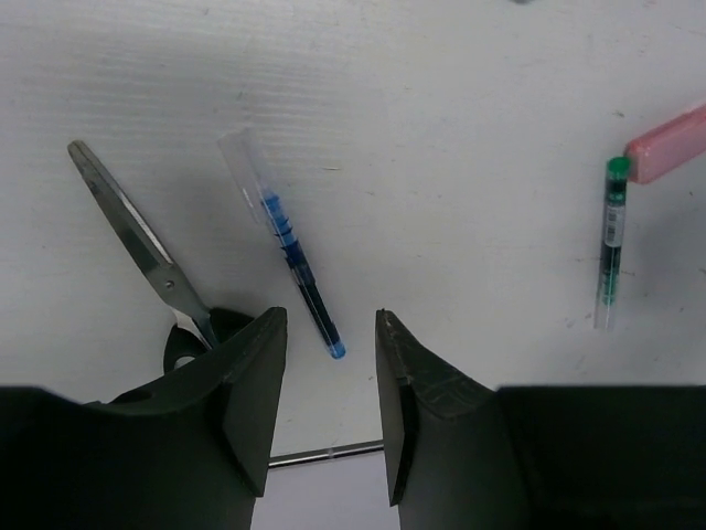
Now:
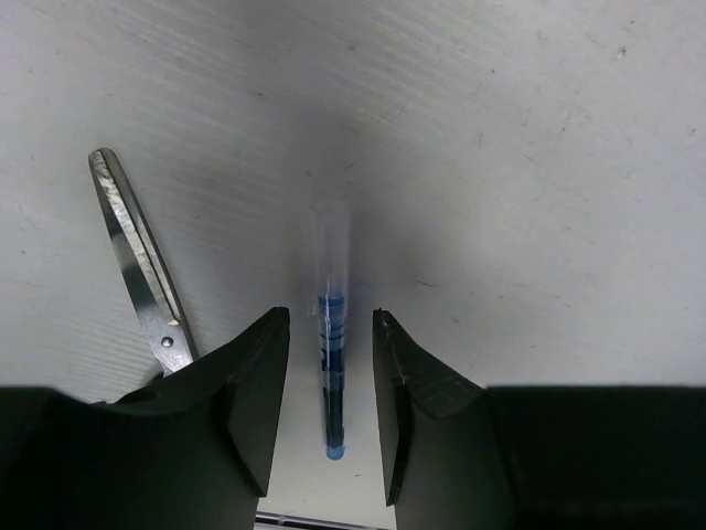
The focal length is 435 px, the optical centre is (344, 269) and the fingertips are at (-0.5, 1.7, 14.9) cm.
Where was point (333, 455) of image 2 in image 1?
[335, 353]
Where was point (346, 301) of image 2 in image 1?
[282, 201]
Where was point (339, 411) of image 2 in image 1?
[320, 304]
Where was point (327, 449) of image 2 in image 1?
[327, 348]
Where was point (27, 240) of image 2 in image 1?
[43, 235]
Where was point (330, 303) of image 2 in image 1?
[268, 202]
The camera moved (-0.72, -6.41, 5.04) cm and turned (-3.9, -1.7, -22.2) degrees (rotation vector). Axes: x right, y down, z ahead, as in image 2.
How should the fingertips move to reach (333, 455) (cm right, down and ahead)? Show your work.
Match in image 1: (335, 353)
Lens distortion: small
Without the rotation = (335, 353) rotated by (3.9, 1.7, 22.2) degrees = (323, 316)
Disparity in y = 316 - 455 = -139 px
Pixels from centre = 316 - 269 = 47 px
Depth = (focal length * move down - pixels from centre * move ahead) / disparity = (435 * (-6.41) - 47 * 5.04) / (-139) = (-2788.35 - 236.88) / (-139) = -3025.23 / (-139) = 21.8 cm
Right of the camera = (x - centre x) * depth / focal length = (333 - 344) * 21.8 / 435 = -0.6 cm
Down from the camera = (y - centre y) * depth / focal length = (455 - 269) * 21.8 / 435 = 9.3 cm
From the fingertips = (right, down, depth) - fingertips = (-0.6, 9.3, 21.8) - (-0.5, 1.7, 14.9) = (-0.1, 7.6, 6.9) cm
If I closed now, would that point be between the fingertips? no
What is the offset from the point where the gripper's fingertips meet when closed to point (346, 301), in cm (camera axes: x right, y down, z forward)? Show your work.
Match in image 1: (282, 201)
Lens distortion: small
Without the rotation = (282, 201) rotated by (3.9, 1.7, 22.2) degrees = (330, 155)
Disparity in y = 155 - 301 = -146 px
Pixels from centre = 155 - 269 = -114 px
Depth = (focal length * move down - pixels from centre * move ahead) / disparity = (435 * (-6.41) - (-114) * 5.04) / (-146) = (-2788.35 - (-574.56)) / (-146) = -2213.79 / (-146) = 15.2 cm
Right of the camera = (x - centre x) * depth / focal length = (346 - 344) * 15.2 / 435 = 0.1 cm
Down from the camera = (y - centre y) * depth / focal length = (301 - 269) * 15.2 / 435 = 1.1 cm
From the fingertips = (right, down, depth) - fingertips = (0.1, 1.1, 15.2) - (-0.5, 1.7, 14.9) = (0.6, -0.6, 0.3) cm
If I closed now, would that point be between the fingertips? maybe
